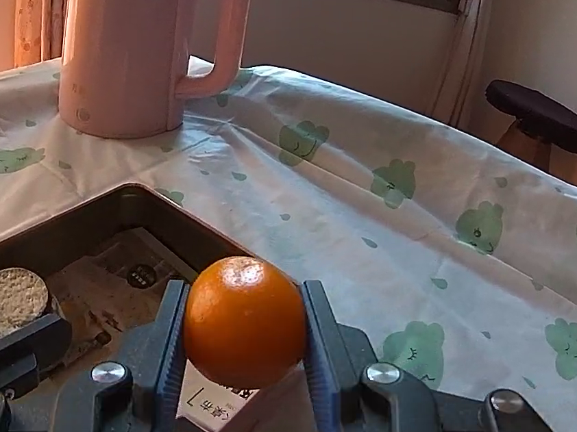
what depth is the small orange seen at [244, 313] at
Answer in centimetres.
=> roughly 9.7 cm
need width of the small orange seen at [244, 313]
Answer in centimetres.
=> roughly 3.0 cm
